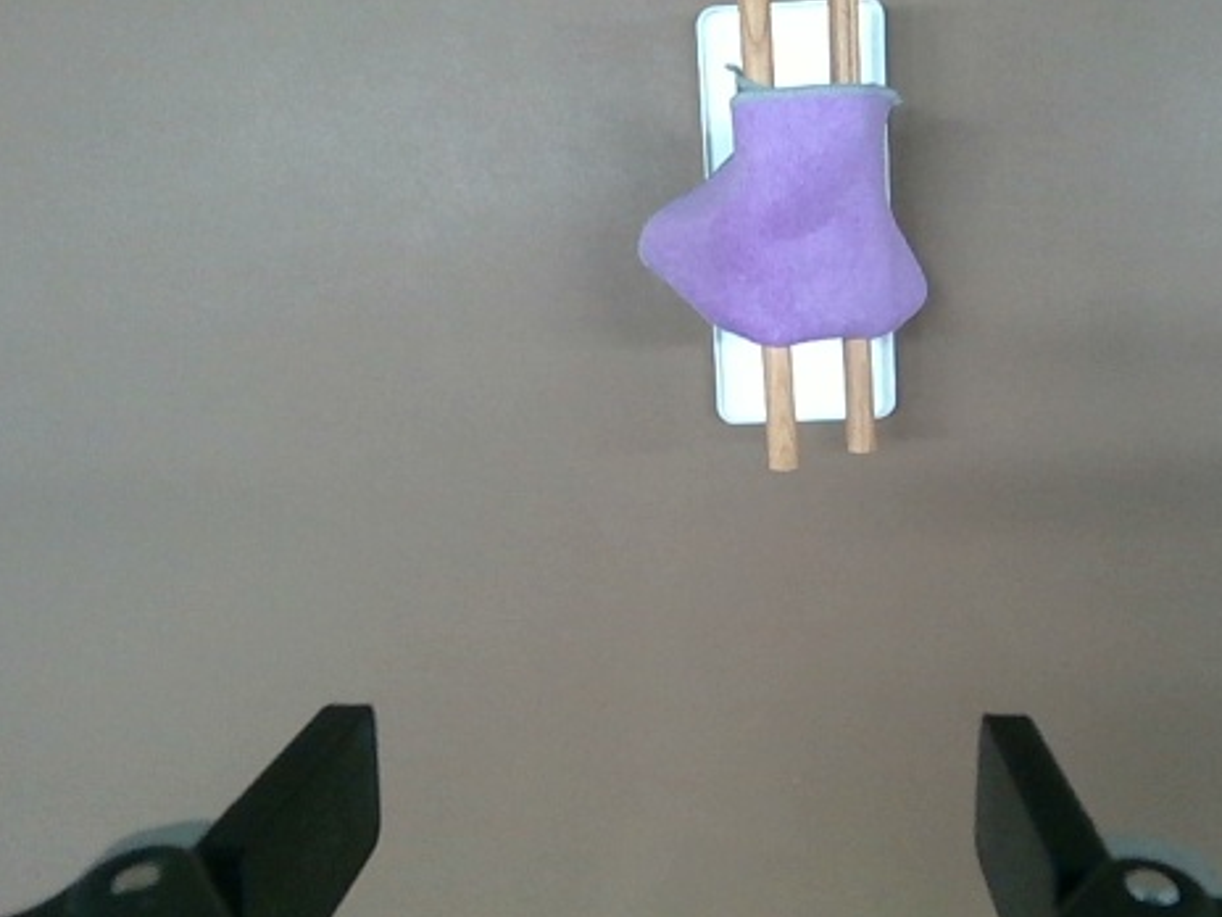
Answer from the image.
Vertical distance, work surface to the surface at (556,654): 0.00 m
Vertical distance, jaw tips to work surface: 0.46 m
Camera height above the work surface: 0.61 m
